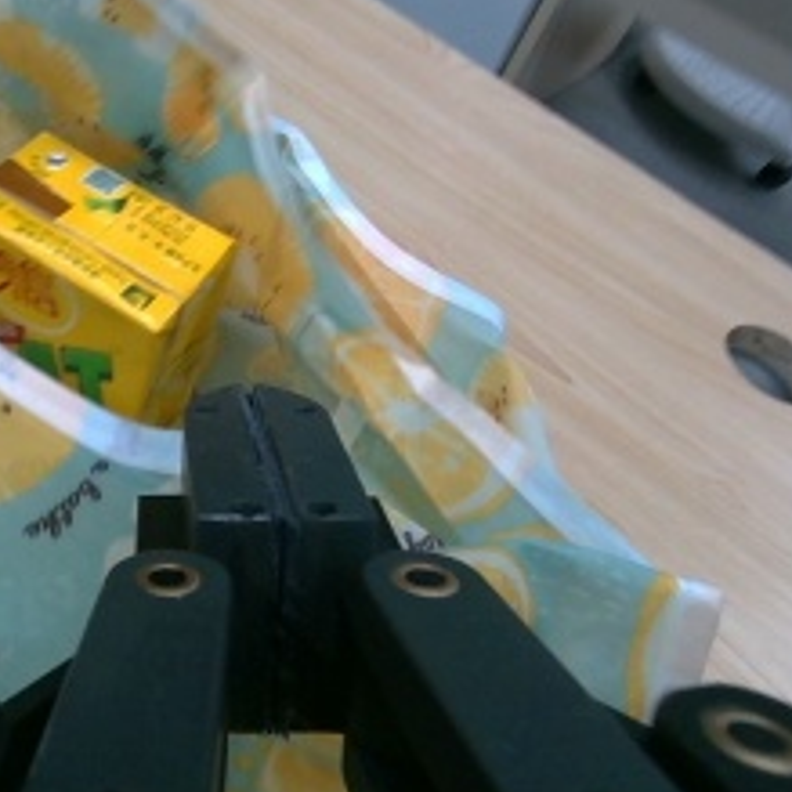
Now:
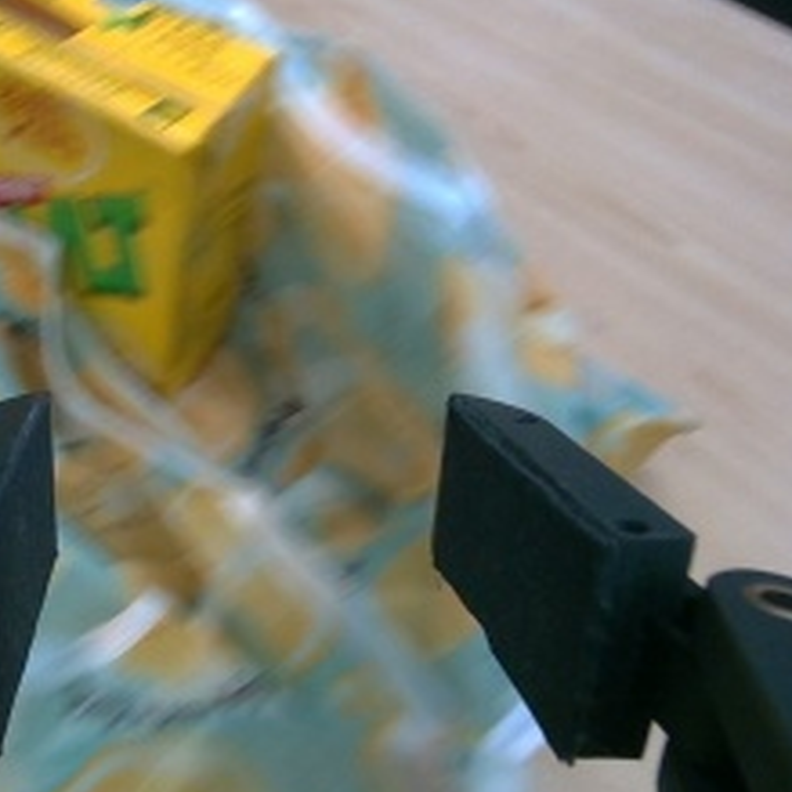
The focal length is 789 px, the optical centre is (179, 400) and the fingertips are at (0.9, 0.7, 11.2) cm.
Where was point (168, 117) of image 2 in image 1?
[140, 299]
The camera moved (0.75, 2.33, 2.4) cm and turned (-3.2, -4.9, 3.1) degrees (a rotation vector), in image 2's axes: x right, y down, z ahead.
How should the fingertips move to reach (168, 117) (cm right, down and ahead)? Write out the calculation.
Match in image 1: (140, 299)
Lens distortion: small
Without the rotation = (140, 299) rotated by (3.2, 4.9, -3.1) degrees = (201, 254)
Disparity in y = 254 - 117 = 137 px
Pixels from centre = 254 - 400 = -146 px
Depth = (focal length × move down - pixels from centre × move ahead) / disparity = (789 × 2.33 - (-146) × 2.4) / 137 = (1838.37 - (-350.4)) / 137 = 2188.77 / 137 = 16.0 cm
Right of the camera = (x - centre x) × depth / focal length = (168 - 179) × 16.0 / 789 = -0.2 cm
Down from the camera = (y - centre y) × depth / focal length = (117 - 400) × 16.0 / 789 = -5.7 cm
From the fingertips = (right, down, depth) - fingertips = (-0.2, -5.7, 16.0) - (0.9, 0.7, 11.2) = (-1.1, -6.4, 4.8) cm
Between the fingers? no
